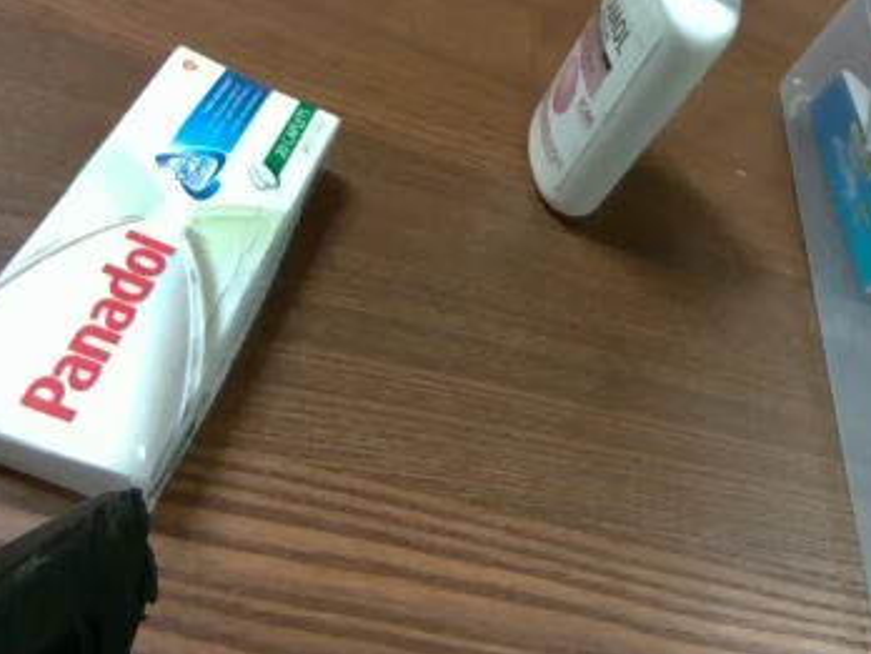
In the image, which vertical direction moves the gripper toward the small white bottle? Up.
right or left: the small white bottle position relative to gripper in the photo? Right.
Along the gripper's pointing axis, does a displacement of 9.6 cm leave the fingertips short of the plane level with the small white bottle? Yes.
